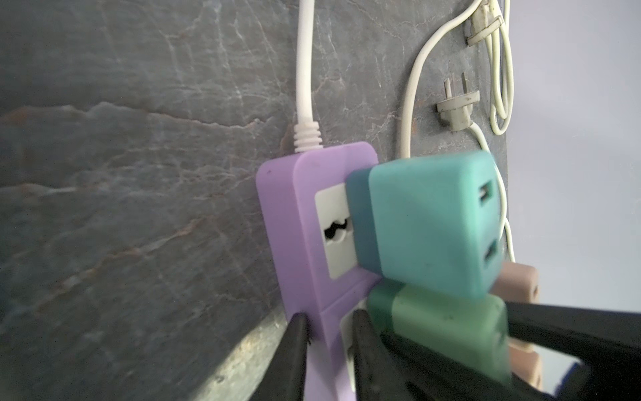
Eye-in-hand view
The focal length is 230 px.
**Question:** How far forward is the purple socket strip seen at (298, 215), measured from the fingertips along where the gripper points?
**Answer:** About 0.007 meters, forward only.

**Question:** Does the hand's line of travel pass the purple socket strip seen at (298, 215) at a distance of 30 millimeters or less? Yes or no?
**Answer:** No.

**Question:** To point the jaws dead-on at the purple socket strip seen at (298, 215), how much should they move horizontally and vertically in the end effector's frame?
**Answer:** Move 0.008 meters to the left and 0.047 meters up.

